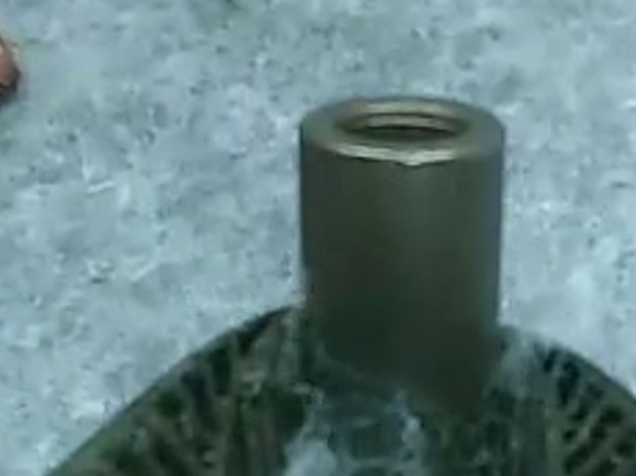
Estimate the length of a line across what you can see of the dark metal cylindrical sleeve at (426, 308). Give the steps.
Physical size: about 1.7 cm
Opposite edges: (306, 308), (496, 308)
Size in pixels = 496 - 306 = 190 px
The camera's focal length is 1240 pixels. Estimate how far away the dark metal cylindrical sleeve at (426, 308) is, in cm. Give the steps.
Distance = focal length * physical size / size in pixels = 1240 * 1.7 / 190 = 11.1 cm
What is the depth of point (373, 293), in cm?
10.8
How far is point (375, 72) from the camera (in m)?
0.16
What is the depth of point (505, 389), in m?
0.12
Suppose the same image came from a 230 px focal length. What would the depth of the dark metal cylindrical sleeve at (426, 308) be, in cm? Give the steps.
Distance = focal length * physical size / size in pixels = 230 * 1.7 / 190 = 2.1 cm
